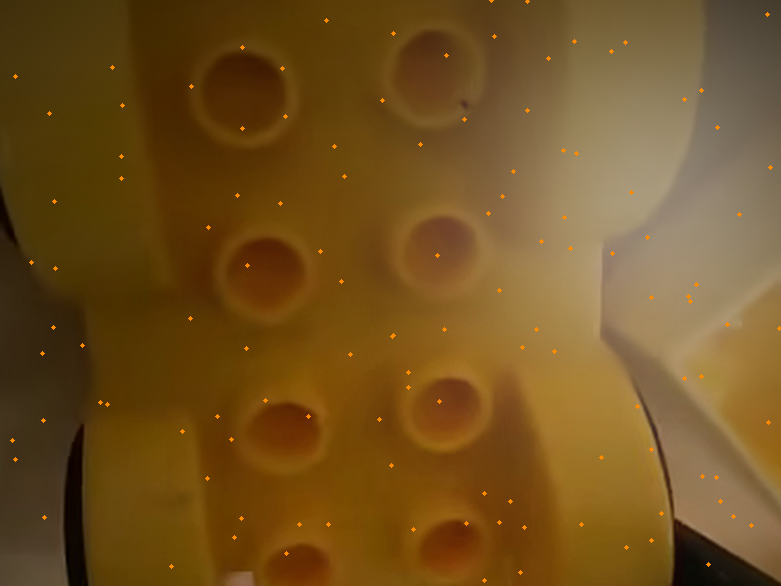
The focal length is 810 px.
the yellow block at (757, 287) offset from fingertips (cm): right by 4.8, up by 3.5, forward by 0.2
